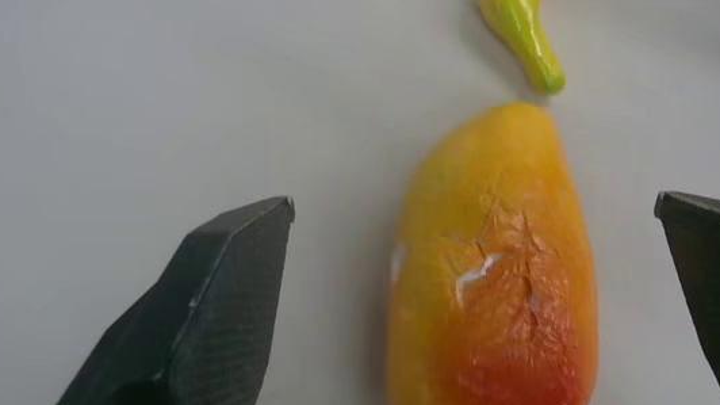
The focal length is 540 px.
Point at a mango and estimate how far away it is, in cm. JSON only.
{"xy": [491, 342], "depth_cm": 10.9}
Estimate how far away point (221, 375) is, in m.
0.067
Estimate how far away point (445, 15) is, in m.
0.208
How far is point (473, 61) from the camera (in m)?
0.199
